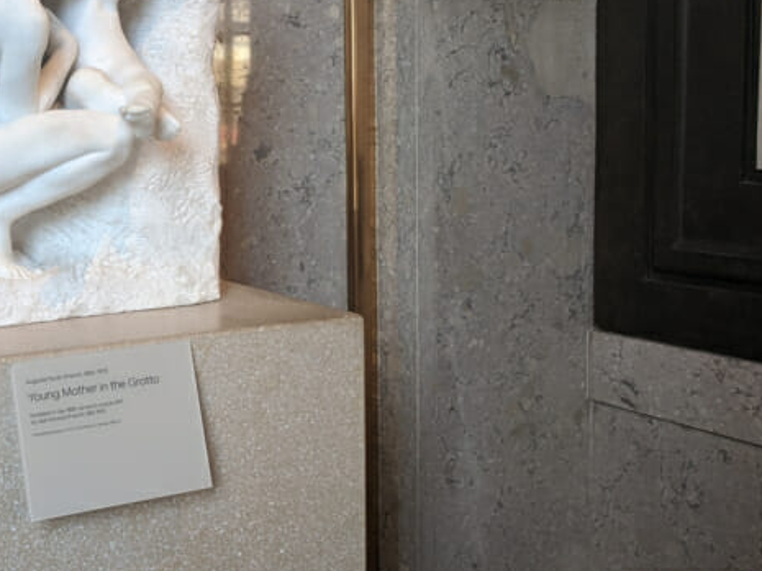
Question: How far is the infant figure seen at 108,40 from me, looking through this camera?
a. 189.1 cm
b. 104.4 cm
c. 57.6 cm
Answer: a

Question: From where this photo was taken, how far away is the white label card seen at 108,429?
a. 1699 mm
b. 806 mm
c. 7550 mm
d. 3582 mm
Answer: a

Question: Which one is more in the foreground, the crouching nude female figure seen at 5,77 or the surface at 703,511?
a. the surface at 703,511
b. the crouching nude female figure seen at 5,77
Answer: b

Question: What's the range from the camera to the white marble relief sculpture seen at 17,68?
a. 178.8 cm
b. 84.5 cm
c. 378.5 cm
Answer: a

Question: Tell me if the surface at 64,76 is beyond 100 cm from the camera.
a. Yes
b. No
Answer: a

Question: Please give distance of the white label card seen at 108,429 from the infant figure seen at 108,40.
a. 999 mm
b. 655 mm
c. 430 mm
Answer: c

